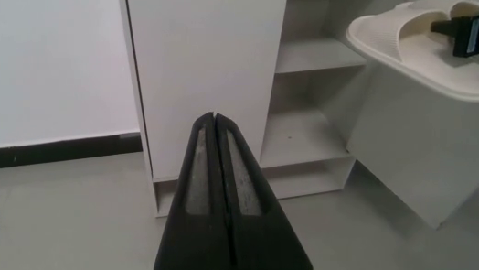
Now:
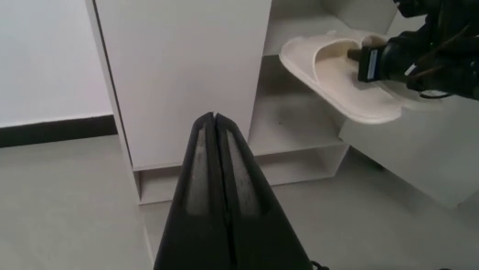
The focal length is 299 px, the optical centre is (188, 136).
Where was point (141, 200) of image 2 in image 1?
[158, 213]
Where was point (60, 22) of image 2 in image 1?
[87, 47]
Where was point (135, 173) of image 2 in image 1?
[154, 185]
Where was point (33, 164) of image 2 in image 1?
[54, 180]
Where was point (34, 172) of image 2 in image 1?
[55, 187]
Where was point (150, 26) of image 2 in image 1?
[177, 46]
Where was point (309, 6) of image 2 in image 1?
[312, 32]
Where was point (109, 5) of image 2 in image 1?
[143, 28]
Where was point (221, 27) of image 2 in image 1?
[239, 47]
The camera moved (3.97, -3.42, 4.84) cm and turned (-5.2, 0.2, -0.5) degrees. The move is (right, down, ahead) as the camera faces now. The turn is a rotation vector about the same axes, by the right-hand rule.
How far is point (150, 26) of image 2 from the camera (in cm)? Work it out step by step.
Same point in image 1: (177, 46)
Lens distortion: small
Without the rotation = (177, 46) rotated by (5.2, -0.2, 0.5) degrees = (177, 15)
Shift in x = 177 - 150 = 27 px
Pixels from centre = 177 - 188 = -11 px
Depth = (focal length * move right - pixels from centre * move ahead) / shift = (299 * 3.97 - (-11) * 4.84) / 27 = (1187.03 - (-53.24)) / 27 = 1240.27 / 27 = 45.9 cm
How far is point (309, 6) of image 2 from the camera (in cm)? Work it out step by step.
Same point in image 1: (312, 32)
Lens distortion: small
Without the rotation = (312, 32) rotated by (5.2, -0.2, 0.5) degrees = (316, 2)
Shift in x = 316 - 309 = 7 px, too small to triangulate
Estimated depth ≈ 75.5 cm
